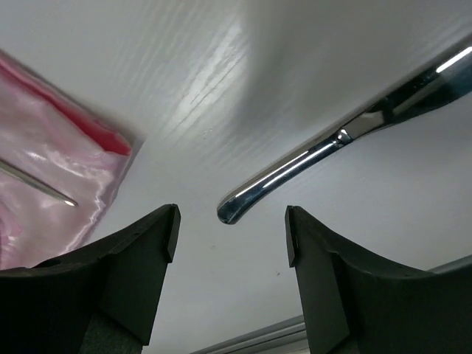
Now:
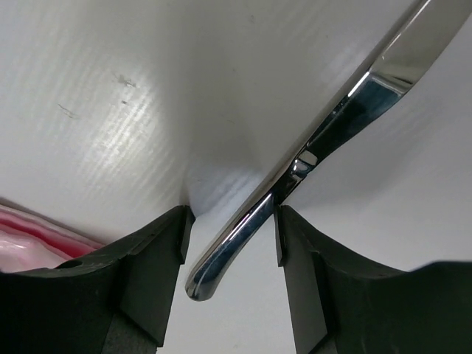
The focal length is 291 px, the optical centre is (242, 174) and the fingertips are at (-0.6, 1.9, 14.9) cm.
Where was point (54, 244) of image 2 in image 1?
[64, 111]
